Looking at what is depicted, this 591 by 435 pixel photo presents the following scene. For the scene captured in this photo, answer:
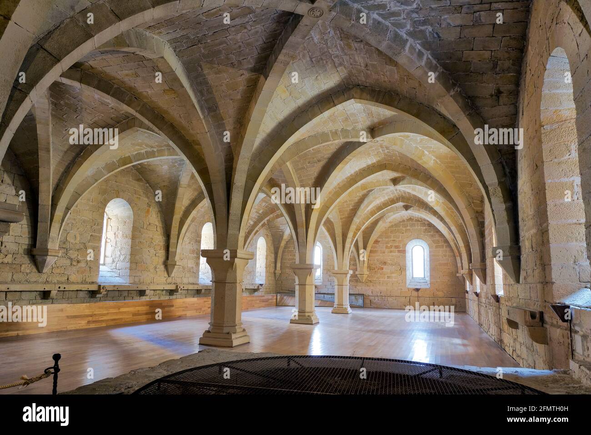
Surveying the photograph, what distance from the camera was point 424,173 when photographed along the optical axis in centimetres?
947

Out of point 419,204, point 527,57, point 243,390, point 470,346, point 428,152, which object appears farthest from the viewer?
point 419,204

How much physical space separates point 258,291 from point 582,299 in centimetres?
1502

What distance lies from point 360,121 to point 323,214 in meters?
3.45

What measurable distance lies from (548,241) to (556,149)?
0.79m

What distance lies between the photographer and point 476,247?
859 centimetres

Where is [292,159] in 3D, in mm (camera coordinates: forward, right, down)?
(8742, -56, -1304)

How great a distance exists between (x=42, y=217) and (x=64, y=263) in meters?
1.34

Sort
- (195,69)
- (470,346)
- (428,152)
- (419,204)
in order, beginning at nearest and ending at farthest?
1. (195,69)
2. (470,346)
3. (428,152)
4. (419,204)

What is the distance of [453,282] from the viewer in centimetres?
1609

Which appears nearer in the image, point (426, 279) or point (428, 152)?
point (428, 152)

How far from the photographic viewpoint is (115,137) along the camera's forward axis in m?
7.22

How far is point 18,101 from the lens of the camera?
298 cm

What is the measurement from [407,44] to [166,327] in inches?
284

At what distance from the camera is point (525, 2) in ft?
12.1

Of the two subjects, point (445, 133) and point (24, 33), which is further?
point (445, 133)

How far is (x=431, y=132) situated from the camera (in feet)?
19.8

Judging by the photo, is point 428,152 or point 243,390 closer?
point 243,390

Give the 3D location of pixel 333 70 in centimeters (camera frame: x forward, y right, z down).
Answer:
(572, 56, -216)

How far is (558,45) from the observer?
2.74 metres

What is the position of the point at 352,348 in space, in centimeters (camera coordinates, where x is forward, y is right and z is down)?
(612, 89, 206)

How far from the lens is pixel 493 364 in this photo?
5164 mm

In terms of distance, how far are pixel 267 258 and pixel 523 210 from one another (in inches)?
551
